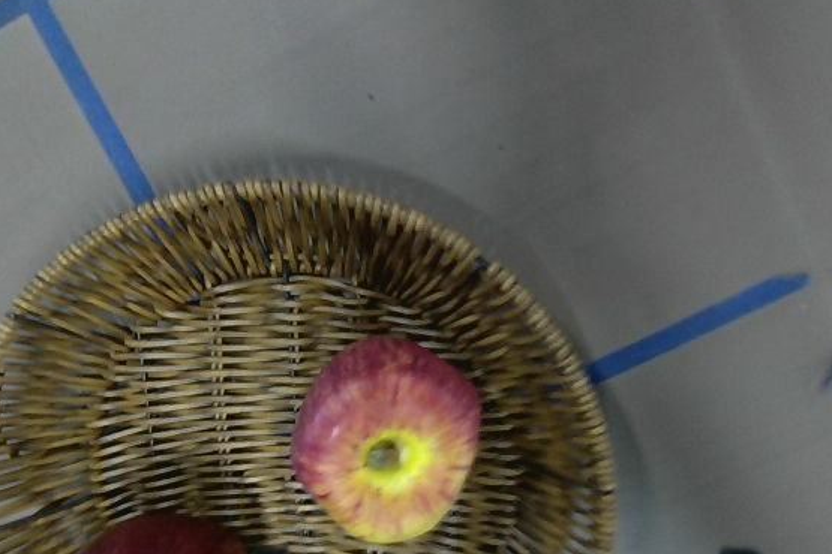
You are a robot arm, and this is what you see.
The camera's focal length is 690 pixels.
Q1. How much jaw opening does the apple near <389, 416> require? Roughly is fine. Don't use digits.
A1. six centimetres

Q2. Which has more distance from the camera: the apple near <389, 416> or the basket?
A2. the basket

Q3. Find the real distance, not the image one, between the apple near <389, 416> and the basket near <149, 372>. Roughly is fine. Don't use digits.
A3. twelve centimetres

